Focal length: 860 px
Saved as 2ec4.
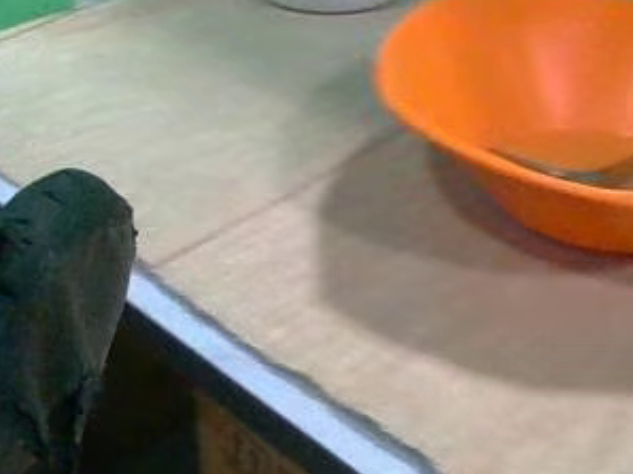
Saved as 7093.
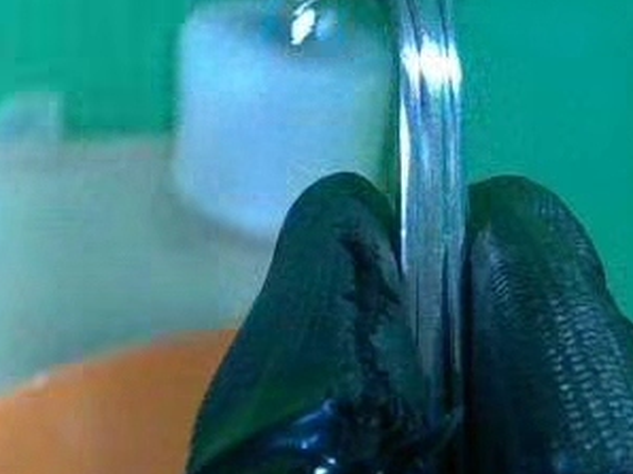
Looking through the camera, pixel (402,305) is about 2.8 inches away.
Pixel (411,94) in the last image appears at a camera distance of 3.7 inches.
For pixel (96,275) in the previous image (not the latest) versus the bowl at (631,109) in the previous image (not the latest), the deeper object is the bowl at (631,109) in the previous image (not the latest).
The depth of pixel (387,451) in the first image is 8.9 inches.
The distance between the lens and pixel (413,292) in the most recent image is 3.1 inches.
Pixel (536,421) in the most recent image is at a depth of 2.5 inches.
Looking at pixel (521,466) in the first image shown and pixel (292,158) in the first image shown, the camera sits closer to pixel (521,466) in the first image shown.
